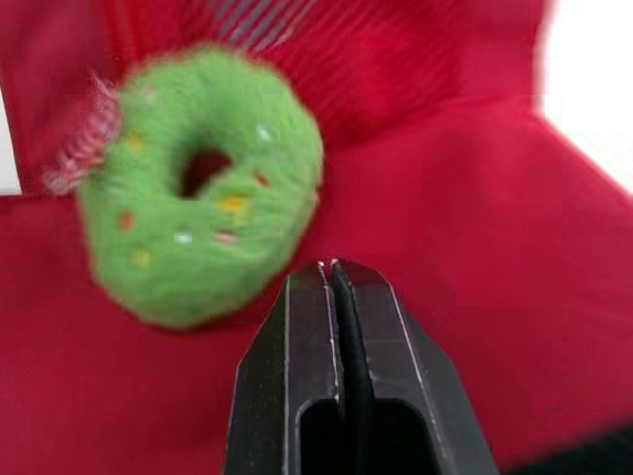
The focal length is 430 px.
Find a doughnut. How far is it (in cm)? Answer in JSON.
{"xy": [181, 258], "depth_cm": 8.9}
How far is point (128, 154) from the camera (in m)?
0.097
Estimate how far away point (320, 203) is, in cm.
11.4
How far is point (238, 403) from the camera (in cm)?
6.1
